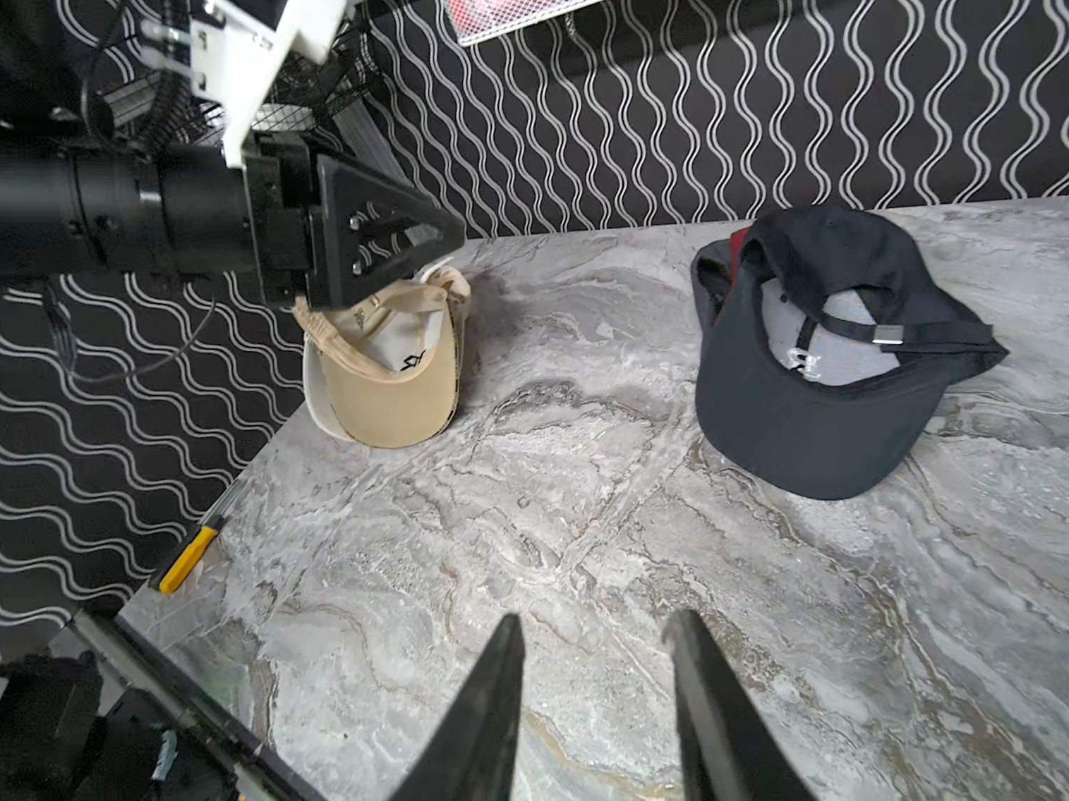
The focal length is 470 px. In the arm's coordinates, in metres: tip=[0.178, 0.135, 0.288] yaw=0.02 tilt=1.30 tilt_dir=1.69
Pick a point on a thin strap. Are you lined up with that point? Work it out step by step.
Thin strap: pixel (935, 333)
Spot straight below the gripper: below the image
Gap right in the image ≈ 0.204 m
Gap up in the image ≈ 0.258 m
Image right, in the arm's axes = (cos(yaw), sin(yaw)) = (cos(0.02), sin(0.02)) = (1.000, 0.020)
Image up, in the arm's axes = (-sin(yaw), cos(yaw)) = (-0.020, 1.000)
Move = gap right × image right + gap up × image up = 0.204 × (1.000, 0.020) + 0.258 × (-0.020, 1.000) = (0.199, 0.262) m
New position = tip + move = (0.178, 0.135) + (0.199, 0.262) = (0.377, 0.397) m
Length of the move = √(0.199² + 0.262²) = 0.329 m
Lined up (within 0.02 m)? 0.329 ≥ 0.02, so no
